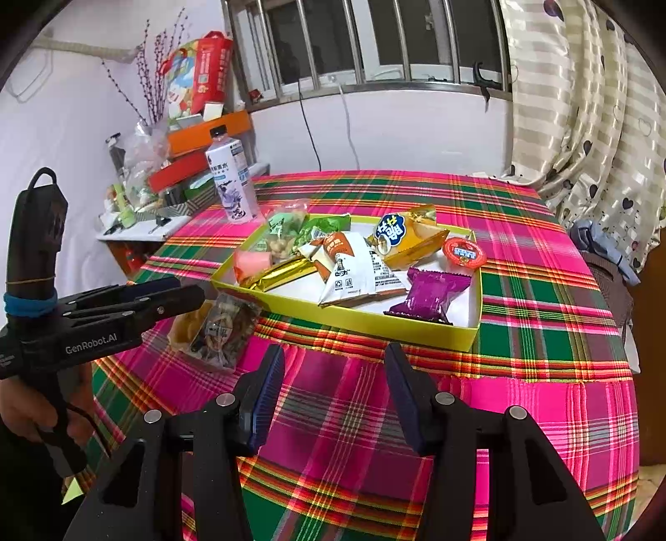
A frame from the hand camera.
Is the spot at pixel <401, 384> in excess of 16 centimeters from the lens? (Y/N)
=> N
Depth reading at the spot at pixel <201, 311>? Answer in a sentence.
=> The range from the camera to the spot at pixel <201, 311> is 26 centimeters.
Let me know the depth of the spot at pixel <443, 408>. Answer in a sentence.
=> Measured from the camera, the spot at pixel <443, 408> is 7 centimeters away.
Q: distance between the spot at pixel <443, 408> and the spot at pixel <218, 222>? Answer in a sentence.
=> From the spot at pixel <443, 408> to the spot at pixel <218, 222> it is 51 centimeters.
